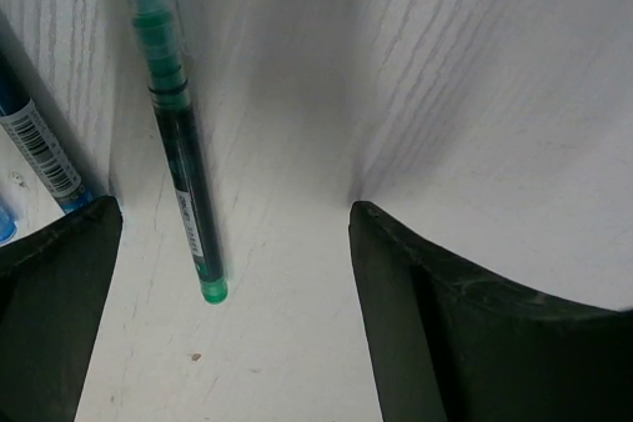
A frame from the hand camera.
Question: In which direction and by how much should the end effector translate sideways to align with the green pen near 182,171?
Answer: left: 13 mm

